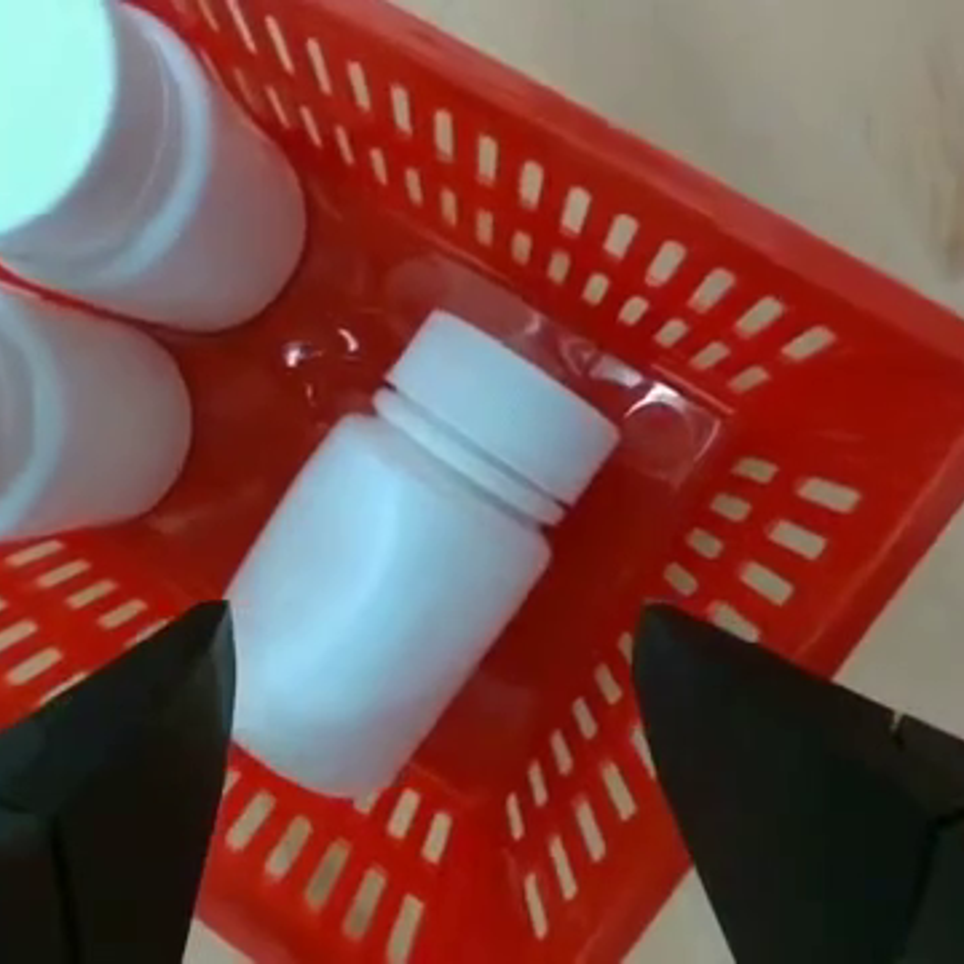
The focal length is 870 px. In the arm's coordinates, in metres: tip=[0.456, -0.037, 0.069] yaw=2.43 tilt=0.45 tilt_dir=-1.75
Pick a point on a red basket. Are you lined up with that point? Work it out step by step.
Red basket: pixel (507, 860)
Spot straight below the gripper: (457, 624)
Offset right in the picture ~ 0.004 m
Offset up in the picture ~ -0.043 m
Picture right, in the arm's axes = (cos(yaw), sin(yaw)) = (cos(2.43), sin(2.43)) = (-0.757, 0.653)
Picture up, in the arm's axes = (-sin(yaw), cos(yaw)) = (-0.653, -0.757)
Move = offset right * picture right + offset up * picture up = 0.004 * (-0.757, 0.653) + (-0.043) * (-0.653, -0.757) = (0.025, 0.035) m
Target = tip + move = (0.456, -0.037) + (0.025, 0.035) = (0.481, -0.002) m
Length of the move = sqrt(0.025**2 + 0.035**2) = 0.043 m
Lined up (within 0.02 m)? 0.043 >= 0.02, so no
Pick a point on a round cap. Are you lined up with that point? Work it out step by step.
Round cap: pixel (496, 400)
Spot straight below the gripper: (457, 624)
Offset right in the picture ~ 0.006 m
Offset up in the picture ~ 0.033 m
Picture right, in the arm's axes = (cos(yaw), sin(yaw)) = (cos(2.43), sin(2.43)) = (-0.757, 0.653)
Picture up, in the arm's axes = (-sin(yaw), cos(yaw)) = (-0.653, -0.757)
Move = offset right * picture right + offset up * picture up = 0.006 * (-0.757, 0.653) + 0.033 * (-0.653, -0.757) = (-0.026, -0.021) m
Target = tip + move = (0.456, -0.037) + (-0.026, -0.021) = (0.430, -0.058) m
Length of the move = sqrt((-0.026)**2 + (-0.021)**2) = 0.033 m
Lined up (within 0.02 m)? 0.033 >= 0.02, so no
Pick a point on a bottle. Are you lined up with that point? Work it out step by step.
Bottle: pixel (400, 552)
Spot straight below the gripper: (457, 624)
Offset right in the picture ~ -0.008 m
Offset up in the picture ~ 0.010 m
Picture right, in the arm's axes = (cos(yaw), sin(yaw)) = (cos(2.43), sin(2.43)) = (-0.757, 0.653)
Picture up, in the arm's axes = (-sin(yaw), cos(yaw)) = (-0.653, -0.757)
Move = offset right * picture right + offset up * picture up = -0.008 * (-0.757, 0.653) + 0.010 * (-0.653, -0.757) = (0.000, -0.013) m
Target = tip + move = (0.456, -0.037) + (0.000, -0.013) = (0.456, -0.050) m
Length of the move = sqrt(0.000**2 + (-0.013)**2) = 0.013 m
Lined up (within 0.02 m)? 0.013 < 0.02, so yes
